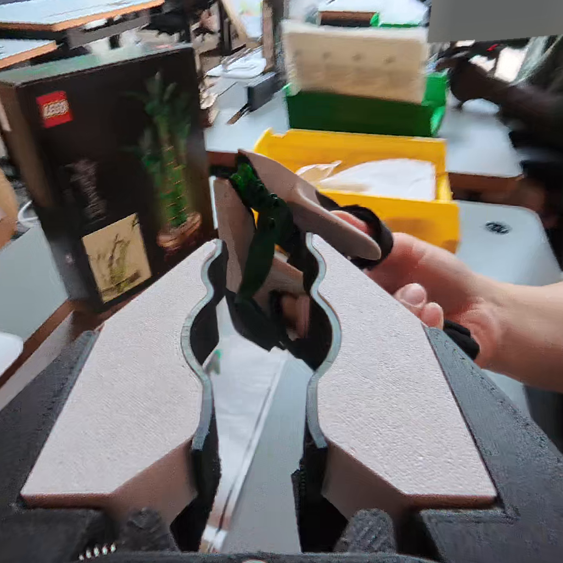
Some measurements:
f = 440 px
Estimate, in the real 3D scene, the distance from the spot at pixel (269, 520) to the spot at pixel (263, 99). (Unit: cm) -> Roughly 100.2 cm in a straight line.
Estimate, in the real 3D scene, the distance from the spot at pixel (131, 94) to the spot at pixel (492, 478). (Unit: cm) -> Roughly 44.3 cm in a straight line.
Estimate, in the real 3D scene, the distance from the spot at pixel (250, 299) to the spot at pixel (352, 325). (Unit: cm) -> Roughly 11.8 cm in a straight line.
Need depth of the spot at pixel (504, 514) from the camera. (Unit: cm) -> It's about 6.2 cm away.
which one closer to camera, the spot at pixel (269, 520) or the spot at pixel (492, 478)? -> Closer: the spot at pixel (492, 478)
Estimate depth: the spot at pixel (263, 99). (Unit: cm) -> Looks like 110.6 cm.
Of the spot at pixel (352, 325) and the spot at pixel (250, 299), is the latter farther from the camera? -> Yes.
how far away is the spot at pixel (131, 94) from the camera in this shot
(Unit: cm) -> Close to 41.7 cm.
